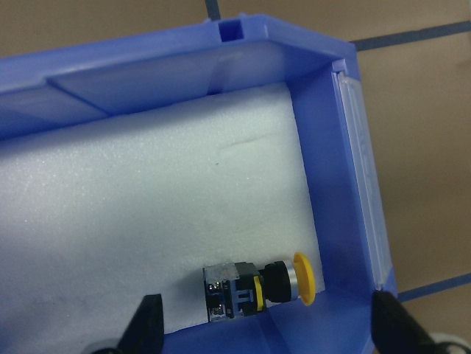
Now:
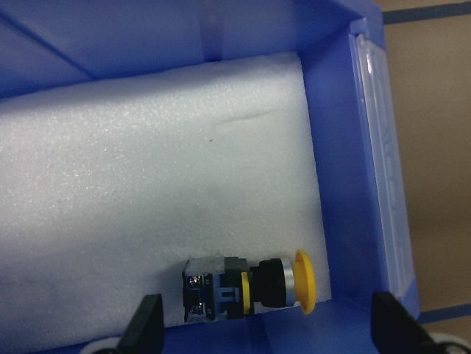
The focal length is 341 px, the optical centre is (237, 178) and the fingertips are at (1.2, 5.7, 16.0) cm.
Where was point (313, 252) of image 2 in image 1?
[308, 252]
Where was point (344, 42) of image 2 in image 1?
[328, 78]
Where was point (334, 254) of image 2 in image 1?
[326, 252]
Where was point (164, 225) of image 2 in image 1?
[180, 239]
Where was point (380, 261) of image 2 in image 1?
[364, 257]
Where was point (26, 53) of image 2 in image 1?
[61, 106]
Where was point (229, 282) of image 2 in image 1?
[244, 286]
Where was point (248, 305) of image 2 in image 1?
[261, 303]
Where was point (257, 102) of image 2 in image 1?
[254, 128]
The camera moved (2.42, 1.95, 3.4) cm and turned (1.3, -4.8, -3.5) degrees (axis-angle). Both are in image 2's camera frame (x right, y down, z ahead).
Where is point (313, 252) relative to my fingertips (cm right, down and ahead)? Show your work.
Same point in image 1: (308, 252)
Lens distortion: small
With the camera's turn undone = (308, 252) rotated by (-1.3, 4.8, 3.5) degrees = (334, 267)
Disparity in x = 334 - 313 = 21 px
Pixels from centre = 334 - 237 = 97 px
Depth = (focal length · move right - pixels from centre · move ahead) / disparity = (341 · 2.42 - 97 · 3.4) / 21 = (825.22 - 329.8) / 21 = 495.42 / 21 = 23.6 cm
Right of the camera = (x - centre x) · depth / focal length = (313 - 237) · 23.6 / 341 = 5.3 cm
Down from the camera = (y - centre y) · depth / focal length = (252 - 178) · 23.6 / 341 = 5.1 cm
From the fingertips = (right, down, depth) - fingertips = (5.3, 5.1, 23.6) - (1.2, 5.7, 16.0) = (4.1, -0.6, 7.6) cm
If I closed now, would that point be between the fingertips? no
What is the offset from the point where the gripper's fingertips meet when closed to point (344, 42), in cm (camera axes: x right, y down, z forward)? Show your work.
Same point in image 1: (328, 78)
Lens distortion: small
With the camera's turn undone = (328, 78) rotated by (-1.3, 4.8, 3.5) degrees = (365, 90)
Disparity in y = 90 - 42 = 48 px
Pixels from centre = 90 - 178 = -88 px
Depth = (focal length · move down - pixels from centre · move ahead) / disparity = (341 · 1.95 - (-88) · 3.4) / 48 = (664.95 - (-299.2)) / 48 = 964.15 / 48 = 20.1 cm
Right of the camera = (x - centre x) · depth / focal length = (344 - 237) · 20.1 / 341 = 6.3 cm
Down from the camera = (y - centre y) · depth / focal length = (42 - 178) · 20.1 / 341 = -8.0 cm
From the fingertips = (right, down, depth) - fingertips = (6.3, -8.0, 20.1) - (1.2, 5.7, 16.0) = (5.1, -13.7, 4.1) cm
If I closed now, would that point be between the fingertips? no
